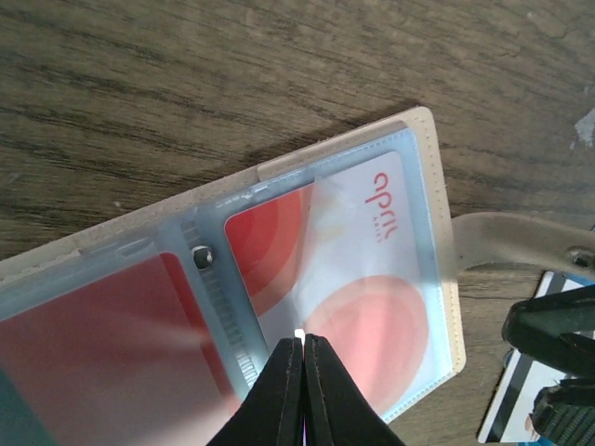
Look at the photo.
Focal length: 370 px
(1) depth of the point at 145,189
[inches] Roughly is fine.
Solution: 3
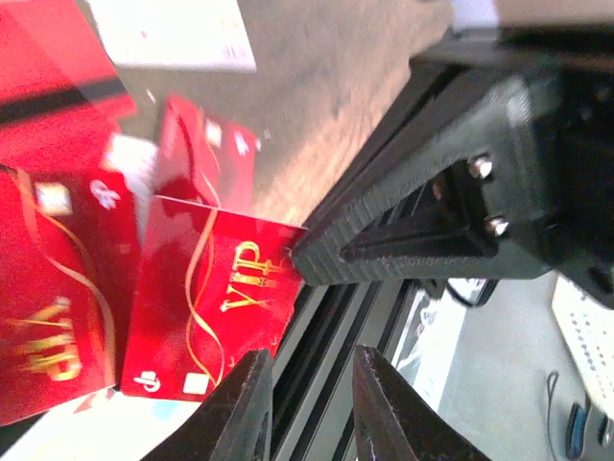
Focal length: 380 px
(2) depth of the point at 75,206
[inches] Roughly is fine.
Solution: 6
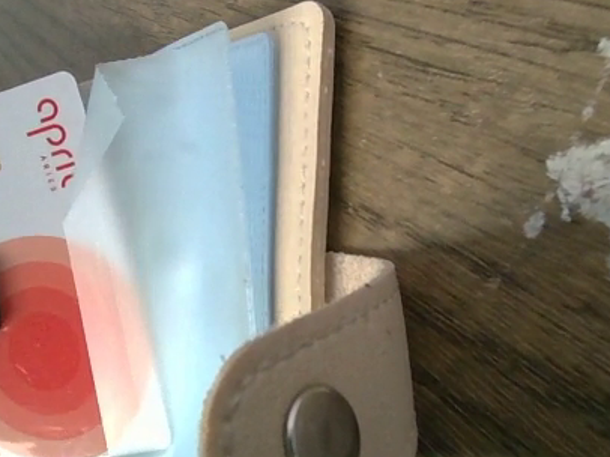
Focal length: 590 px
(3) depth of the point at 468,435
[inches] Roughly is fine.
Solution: 3
